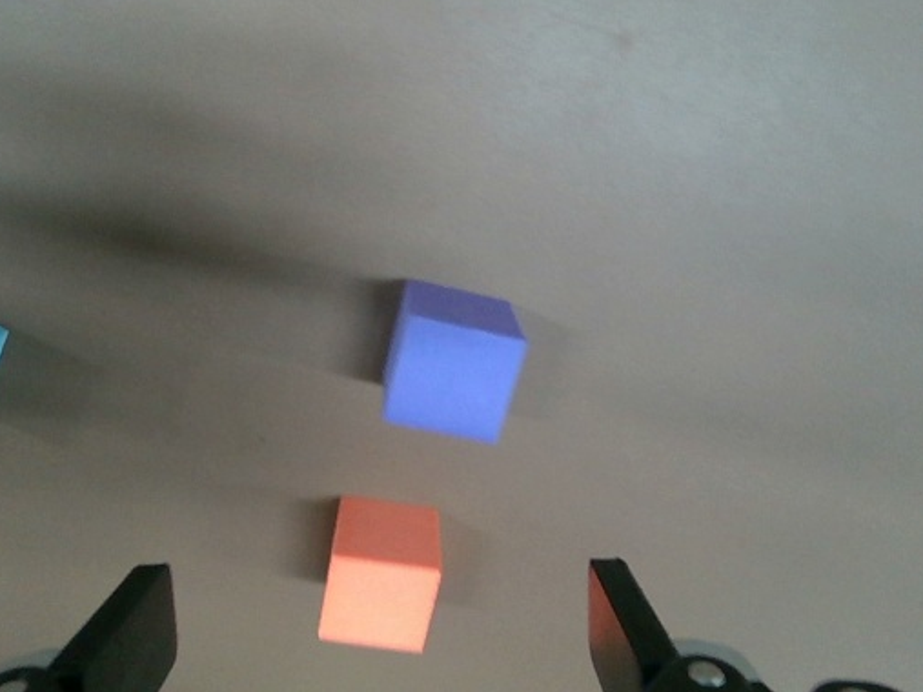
Measured side to side, is the orange block larger than 4 centimetres? Answer yes or no. Answer: Yes.
